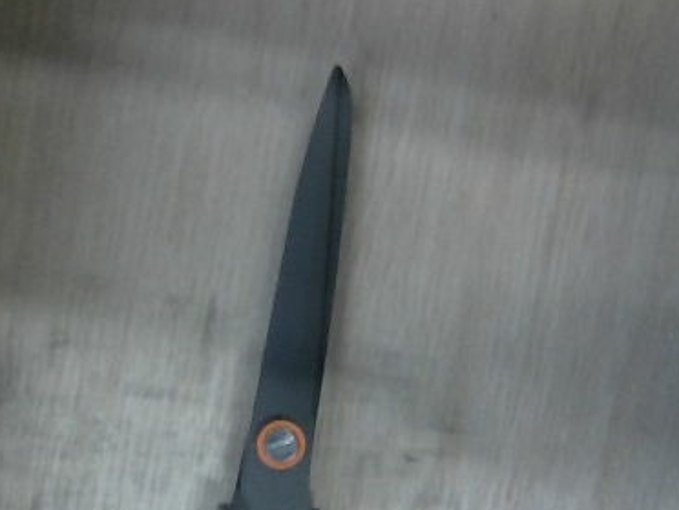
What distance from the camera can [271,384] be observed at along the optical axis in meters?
0.181

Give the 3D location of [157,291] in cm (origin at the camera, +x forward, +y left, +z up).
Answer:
(18.3, 4.0, -0.8)

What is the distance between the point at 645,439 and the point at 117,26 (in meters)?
0.150

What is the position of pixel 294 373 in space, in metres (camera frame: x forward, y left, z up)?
(0.180, 0.010, -0.026)

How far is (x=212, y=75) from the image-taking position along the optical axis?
18.5 cm

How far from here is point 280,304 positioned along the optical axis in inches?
7.13

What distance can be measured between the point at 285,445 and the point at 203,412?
2.0 centimetres

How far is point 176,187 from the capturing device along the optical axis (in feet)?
0.603

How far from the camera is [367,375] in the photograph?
0.619ft

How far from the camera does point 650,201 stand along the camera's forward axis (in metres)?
0.197

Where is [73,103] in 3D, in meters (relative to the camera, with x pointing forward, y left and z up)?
(0.181, 0.057, 0.033)

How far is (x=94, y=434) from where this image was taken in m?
0.182

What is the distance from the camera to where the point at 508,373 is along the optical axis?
19.3 centimetres

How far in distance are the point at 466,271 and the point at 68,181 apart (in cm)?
9.0

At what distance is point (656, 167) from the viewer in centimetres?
19.7

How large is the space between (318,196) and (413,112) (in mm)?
29

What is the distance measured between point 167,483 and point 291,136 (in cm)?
8.2

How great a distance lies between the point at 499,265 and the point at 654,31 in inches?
2.48
